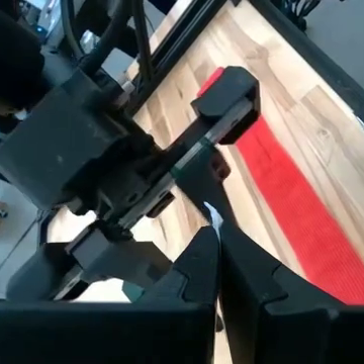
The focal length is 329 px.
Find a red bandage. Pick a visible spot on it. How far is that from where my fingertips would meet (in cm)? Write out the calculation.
Where the fingertips would meet: pixel (218, 242), depth ≈ 11.0 cm
Red bandage: pixel (306, 202), depth ≈ 33.3 cm
Ahead = object depth − fingertip depth = 33.3 − 11.0 = 22.3 cm
Right of the fingertips ≈ 11.0 cm
Down from the fingertips ≈ -0.1 cm
Total distance = √(ahead² + right² + down²) = √(22.3² + 11.0² + (-0.1)²) = 24.9 cm
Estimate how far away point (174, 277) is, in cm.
6.8
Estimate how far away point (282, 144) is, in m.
0.38
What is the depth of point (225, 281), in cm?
8.5
